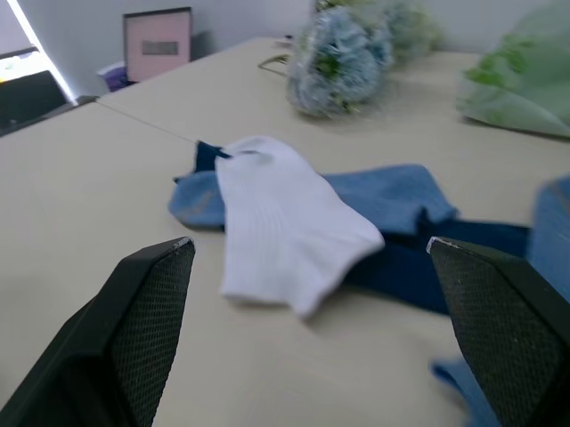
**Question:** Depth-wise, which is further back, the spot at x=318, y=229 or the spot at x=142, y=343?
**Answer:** spot at x=318, y=229

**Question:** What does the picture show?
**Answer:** A white sock lies on top of blue fabric items on a pale table, between the two dark gripper fingers, with flowers in the background.

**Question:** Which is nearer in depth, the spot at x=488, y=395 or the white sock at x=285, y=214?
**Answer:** spot at x=488, y=395

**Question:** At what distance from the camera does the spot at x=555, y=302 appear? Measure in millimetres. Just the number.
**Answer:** 64

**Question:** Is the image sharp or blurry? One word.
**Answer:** Blurry

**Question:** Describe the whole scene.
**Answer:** A pale tabletop holds a white sock lying across light blue and navy fabric pieces, with more blue fabric at the right edge. Behind them are a bunch of pale blue flowers, some greenery in clear wrapping and a pink panel with a dark frame. Two dark, textured gripper fingers reach in from the bottom corners.

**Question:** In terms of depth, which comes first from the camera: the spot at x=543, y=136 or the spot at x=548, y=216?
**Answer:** spot at x=548, y=216

